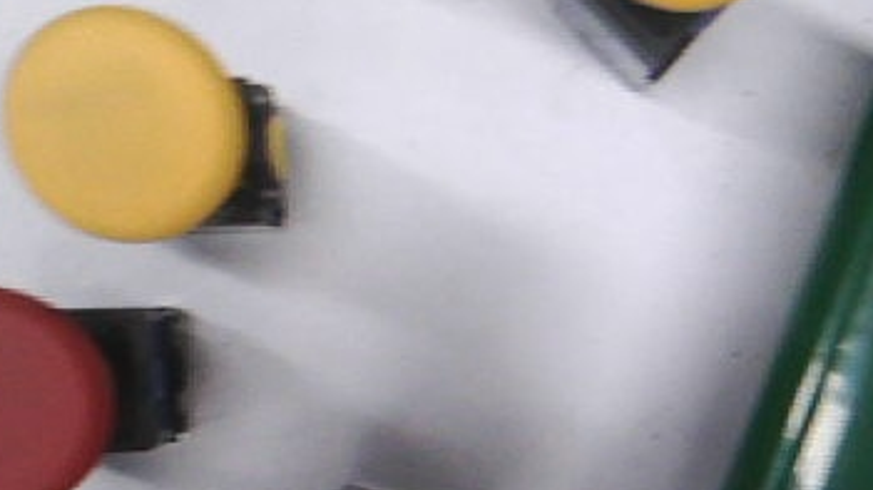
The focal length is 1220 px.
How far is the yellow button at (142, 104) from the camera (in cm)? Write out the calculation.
Real size ~ 3.6 cm
Opposite edges: (45, 202), (201, 45)
Size in the image = sqrt((201 - 45)**2 + (202 - 45)**2) = 221 px
Depth = focal length * real size / size in the image = 1220 * 3.6 / 221 = 19.9 cm
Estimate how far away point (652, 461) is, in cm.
29.0
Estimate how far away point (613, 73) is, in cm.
28.2
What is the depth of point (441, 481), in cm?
28.6
